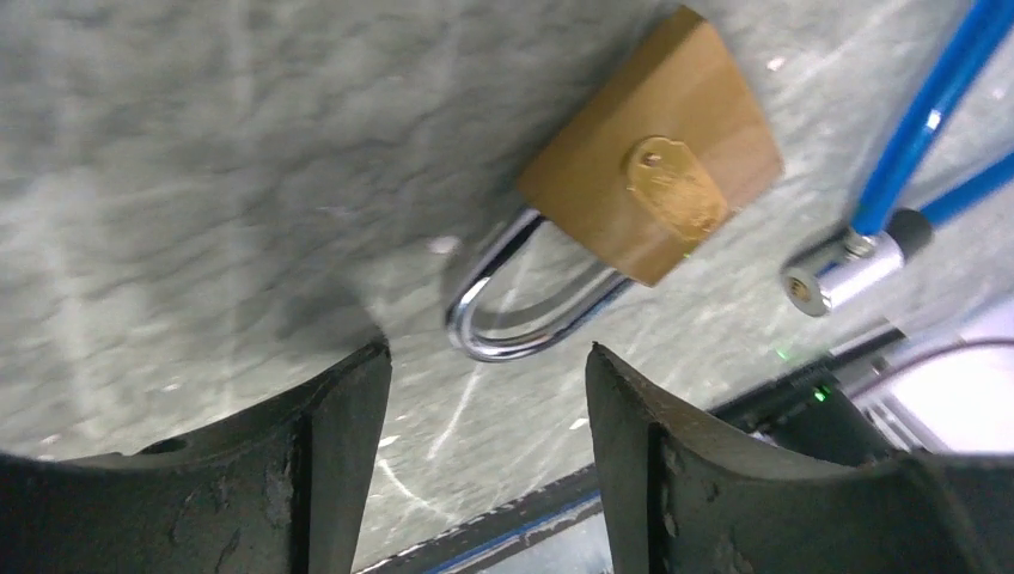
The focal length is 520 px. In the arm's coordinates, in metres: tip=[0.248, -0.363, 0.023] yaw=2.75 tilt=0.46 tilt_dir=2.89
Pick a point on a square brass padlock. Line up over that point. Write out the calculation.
Square brass padlock: at (652, 179)
Where the gripper would land: (475, 334)
Gap right in the image ≈ 0.041 m
Gap up in the image ≈ 0.050 m
Image right, in the arm's axes = (cos(yaw), sin(yaw)) = (cos(2.75), sin(2.75)) = (-0.924, 0.382)
Image up, in the arm's axes = (-sin(yaw), cos(yaw)) = (-0.382, -0.924)
Move = gap right · image right + gap up · image up = 0.041 · (-0.924, 0.382) + 0.050 · (-0.382, -0.924) = (-0.057, -0.031) m
New position = tip + move = (0.248, -0.363) + (-0.057, -0.031) = (0.191, -0.394) m
Distance to move = √((-0.057)² + (-0.031)²) = 0.065 m
Already lined up (within 0.02 m)? 0.065 ≥ 0.02, so no
